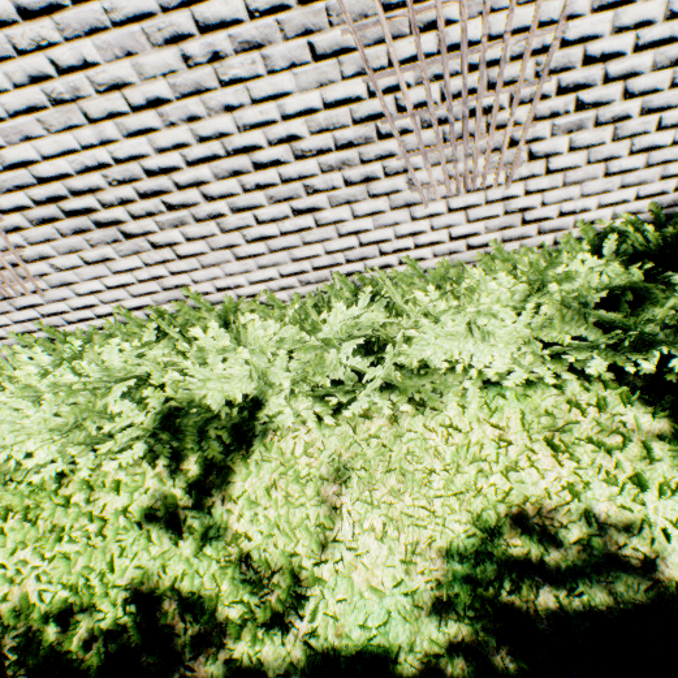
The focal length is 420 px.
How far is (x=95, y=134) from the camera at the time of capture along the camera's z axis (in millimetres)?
2428

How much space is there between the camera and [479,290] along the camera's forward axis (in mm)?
2592

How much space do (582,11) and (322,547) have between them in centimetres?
351

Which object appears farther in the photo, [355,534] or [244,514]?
[244,514]

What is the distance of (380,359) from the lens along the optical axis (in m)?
2.90

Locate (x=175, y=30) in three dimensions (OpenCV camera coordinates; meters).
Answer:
(-0.79, -1.50, 2.10)

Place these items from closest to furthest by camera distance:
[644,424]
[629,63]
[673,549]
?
[629,63] → [673,549] → [644,424]

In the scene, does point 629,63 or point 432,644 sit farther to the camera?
point 432,644

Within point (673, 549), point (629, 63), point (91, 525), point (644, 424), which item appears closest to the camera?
point (629, 63)

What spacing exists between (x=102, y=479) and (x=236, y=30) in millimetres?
3208

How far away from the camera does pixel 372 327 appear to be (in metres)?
2.69

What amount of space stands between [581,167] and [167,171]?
260cm

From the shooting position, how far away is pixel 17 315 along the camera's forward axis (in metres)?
3.37

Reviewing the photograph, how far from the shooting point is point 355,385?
279 cm

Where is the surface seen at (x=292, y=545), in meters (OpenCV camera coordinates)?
(-0.33, 1.48, 2.97)

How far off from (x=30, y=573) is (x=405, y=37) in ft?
15.0

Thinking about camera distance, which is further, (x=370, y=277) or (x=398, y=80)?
(x=370, y=277)

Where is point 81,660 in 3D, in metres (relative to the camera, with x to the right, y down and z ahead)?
(-1.90, 2.38, 3.11)

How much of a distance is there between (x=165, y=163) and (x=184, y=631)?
3.06 metres

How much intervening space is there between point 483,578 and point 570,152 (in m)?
2.80

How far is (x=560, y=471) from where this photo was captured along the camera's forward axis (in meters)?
2.77

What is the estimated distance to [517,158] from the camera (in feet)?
8.40

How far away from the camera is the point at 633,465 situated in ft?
8.74
